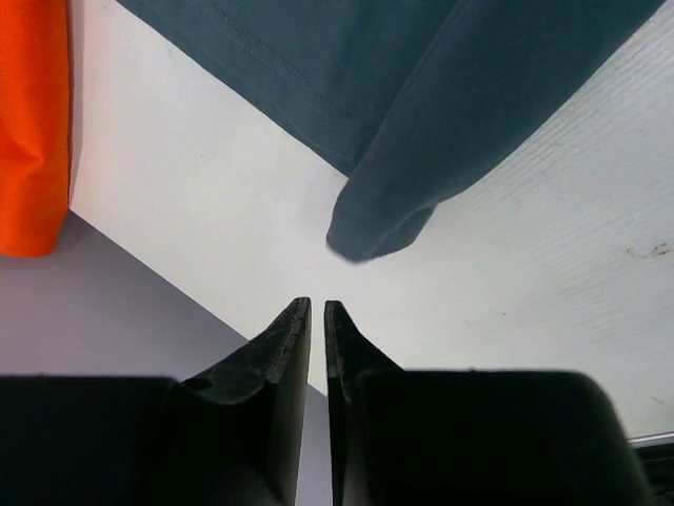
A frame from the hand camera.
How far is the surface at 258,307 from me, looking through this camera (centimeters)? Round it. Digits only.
33
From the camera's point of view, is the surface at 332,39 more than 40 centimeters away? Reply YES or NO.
NO
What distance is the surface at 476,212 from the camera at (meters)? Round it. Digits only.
0.21
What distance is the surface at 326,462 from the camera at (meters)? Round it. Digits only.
0.41
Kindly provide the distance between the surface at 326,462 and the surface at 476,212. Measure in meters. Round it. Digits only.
0.32
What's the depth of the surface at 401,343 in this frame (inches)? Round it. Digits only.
12
